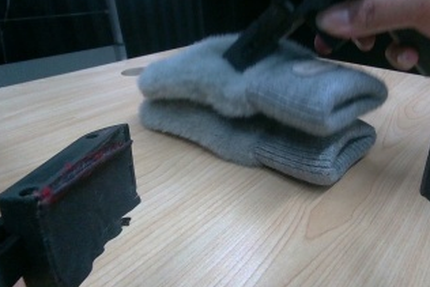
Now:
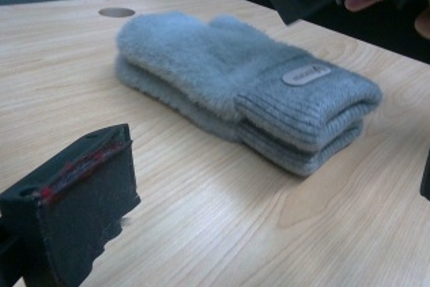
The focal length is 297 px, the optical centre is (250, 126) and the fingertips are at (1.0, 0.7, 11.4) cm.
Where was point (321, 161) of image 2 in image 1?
[340, 170]
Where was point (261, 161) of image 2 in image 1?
[283, 180]
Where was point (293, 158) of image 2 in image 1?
[311, 166]
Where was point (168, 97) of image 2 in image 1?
[188, 133]
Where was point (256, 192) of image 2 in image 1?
[281, 208]
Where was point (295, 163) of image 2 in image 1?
[314, 171]
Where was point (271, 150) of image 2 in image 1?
[289, 163]
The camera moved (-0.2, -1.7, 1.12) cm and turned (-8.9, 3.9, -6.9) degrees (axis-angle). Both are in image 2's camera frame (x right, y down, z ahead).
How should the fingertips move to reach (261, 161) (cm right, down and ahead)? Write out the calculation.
Match in image 1: (283, 180)
Lens distortion: small
Without the rotation = (283, 180) rotated by (8.9, -3.9, 6.9) degrees = (258, 136)
Disparity in y = 136 - 161 = -25 px
Pixels from centre = 136 - 126 = 10 px
Depth = (focal length * move down - pixels from centre * move ahead) / disparity = (297 * (-1.7) - 10 * 1.12) / (-25) = (-504.9 - 11.2) / (-25) = -516.1 / (-25) = 20.6 cm
Right of the camera = (x - centre x) * depth / focal length = (261 - 250) * 20.6 / 297 = 0.8 cm
Down from the camera = (y - centre y) * depth / focal length = (161 - 126) * 20.6 / 297 = 2.4 cm
Offset = (right, down, depth) - fingertips = (0.8, 2.4, 20.6) - (1.0, 0.7, 11.4) = (-0.2, 1.7, 9.2) cm
Between the fingers? no
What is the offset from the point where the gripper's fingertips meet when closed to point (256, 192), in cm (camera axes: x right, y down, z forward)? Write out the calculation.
Match in image 1: (281, 208)
Lens distortion: small
Without the rotation = (281, 208) rotated by (8.9, -3.9, 6.9) degrees = (253, 162)
Disparity in y = 162 - 192 = -30 px
Pixels from centre = 162 - 126 = 36 px
Depth = (focal length * move down - pixels from centre * move ahead) / disparity = (297 * (-1.7) - 36 * 1.12) / (-30) = (-504.9 - 40.32) / (-30) = -545.22 / (-30) = 18.2 cm
Right of the camera = (x - centre x) * depth / focal length = (256 - 250) * 18.2 / 297 = 0.4 cm
Down from the camera = (y - centre y) * depth / focal length = (192 - 126) * 18.2 / 297 = 4.0 cm
Offset = (right, down, depth) - fingertips = (0.4, 4.0, 18.2) - (1.0, 0.7, 11.4) = (-0.6, 3.3, 6.8) cm
Between the fingers? no
